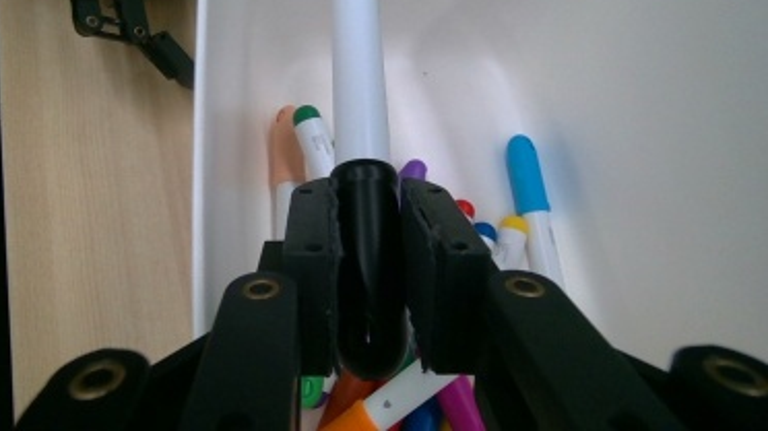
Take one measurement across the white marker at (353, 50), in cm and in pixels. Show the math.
Actual size ≈ 1.3 cm
Endpoints: (333, 51), (381, 50)
Size in the image = √((381 − 333)² + (51 − 50)²) = 48 px
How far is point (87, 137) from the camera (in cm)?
25.0
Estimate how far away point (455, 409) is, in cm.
19.5
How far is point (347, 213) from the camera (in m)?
0.10
